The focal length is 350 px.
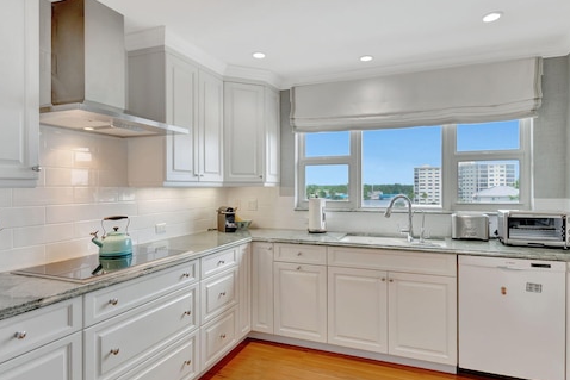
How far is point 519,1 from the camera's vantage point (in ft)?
6.42

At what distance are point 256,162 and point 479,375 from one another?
2.41 meters

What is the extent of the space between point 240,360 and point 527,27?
10.3ft

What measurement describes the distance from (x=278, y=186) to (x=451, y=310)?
190 centimetres

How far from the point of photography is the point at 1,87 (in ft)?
5.04

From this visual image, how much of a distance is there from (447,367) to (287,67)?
270 cm

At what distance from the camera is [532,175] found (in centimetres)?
273

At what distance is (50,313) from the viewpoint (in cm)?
149

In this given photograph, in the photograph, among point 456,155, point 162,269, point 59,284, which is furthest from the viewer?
point 456,155

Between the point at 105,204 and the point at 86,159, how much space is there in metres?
0.33

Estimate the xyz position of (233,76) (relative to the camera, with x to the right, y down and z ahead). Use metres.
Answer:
(-0.46, -1.01, 3.14)

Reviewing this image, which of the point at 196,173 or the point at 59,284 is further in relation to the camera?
the point at 196,173

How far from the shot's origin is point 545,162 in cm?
265

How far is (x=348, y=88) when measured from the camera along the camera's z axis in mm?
3209

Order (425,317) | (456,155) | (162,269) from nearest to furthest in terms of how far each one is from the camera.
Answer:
1. (162,269)
2. (425,317)
3. (456,155)

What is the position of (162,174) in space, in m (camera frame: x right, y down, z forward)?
(-0.85, -0.11, 2.49)

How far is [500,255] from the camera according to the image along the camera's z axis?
7.45 ft

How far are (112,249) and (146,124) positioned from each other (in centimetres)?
76

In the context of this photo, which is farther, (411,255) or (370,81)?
(370,81)

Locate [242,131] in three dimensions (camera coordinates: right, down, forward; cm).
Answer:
(-38, -54, 321)

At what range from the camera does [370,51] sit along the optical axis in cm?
273

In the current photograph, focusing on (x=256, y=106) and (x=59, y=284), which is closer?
(x=59, y=284)

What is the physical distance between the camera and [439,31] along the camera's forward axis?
7.71 ft
